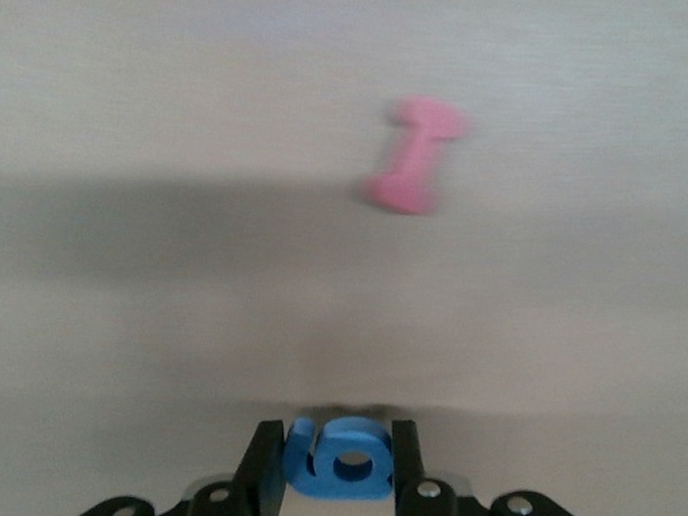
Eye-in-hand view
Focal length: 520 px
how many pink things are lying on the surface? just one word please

one

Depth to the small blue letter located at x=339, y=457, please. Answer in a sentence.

From where the picture was taken, the small blue letter located at x=339, y=457 is about 15.9 centimetres away.

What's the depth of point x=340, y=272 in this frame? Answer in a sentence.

The estimated depth of point x=340, y=272 from the camera is 15.5 centimetres.

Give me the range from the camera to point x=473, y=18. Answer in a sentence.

The estimated depth of point x=473, y=18 from the camera is 14.0 centimetres.

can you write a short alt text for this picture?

a black gripper holds a blue curvy piece above a pale surface with a pink i-shaped piece farther off.

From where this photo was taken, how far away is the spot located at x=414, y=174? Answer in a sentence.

From the lens, the spot located at x=414, y=174 is about 14.9 centimetres away.

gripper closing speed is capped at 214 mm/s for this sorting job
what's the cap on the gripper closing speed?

214 mm/s

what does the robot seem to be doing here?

it seems to be picking up or moving a small blue piece held between its gripper fingers.

